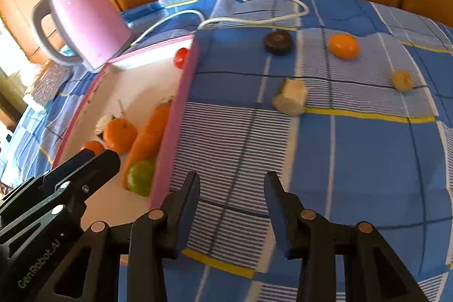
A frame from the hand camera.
A gripper closing on the pale cut chunk @ (290,97) needs an opening of about 2.7 cm.
The pink-rimmed white tray @ (184,91) sits 21.8 cm from the camera.
Comparing how far the dark round fruit @ (278,41) and the pale cut chunk @ (290,97) are from the camera, the farther is the dark round fruit.
The distance from the camera to the green fruit @ (140,177) comes out to 14.9 cm.
The distance separating the pink-rimmed white tray @ (184,91) and the dark round fruit @ (278,41) is roughly 13.4 cm.
